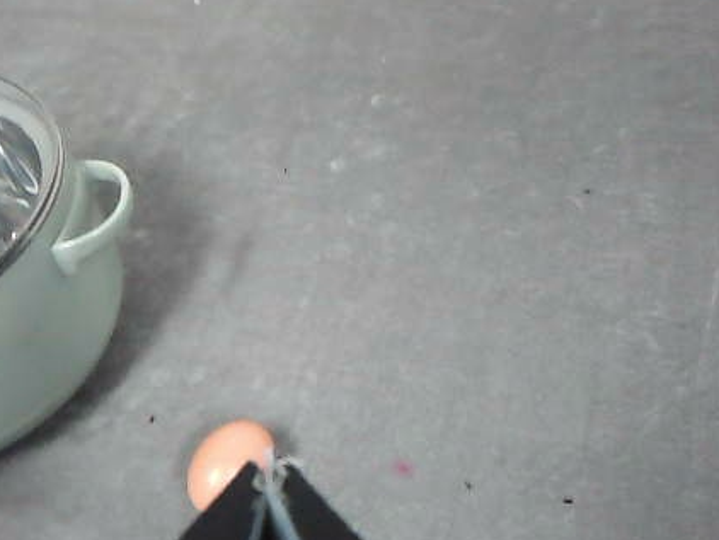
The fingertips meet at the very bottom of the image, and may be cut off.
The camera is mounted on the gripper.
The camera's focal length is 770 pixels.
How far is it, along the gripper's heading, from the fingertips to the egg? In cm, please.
26.9

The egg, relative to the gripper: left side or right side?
left

